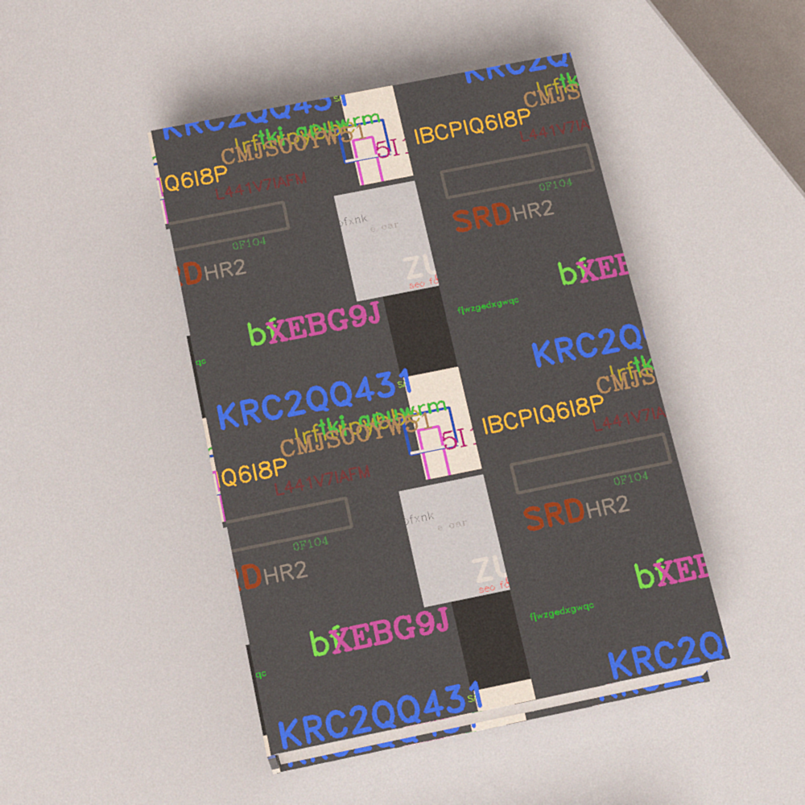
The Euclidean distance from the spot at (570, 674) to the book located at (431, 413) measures three inches.
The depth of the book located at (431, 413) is twenty-one inches.
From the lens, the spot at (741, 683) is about twenty-one inches away.
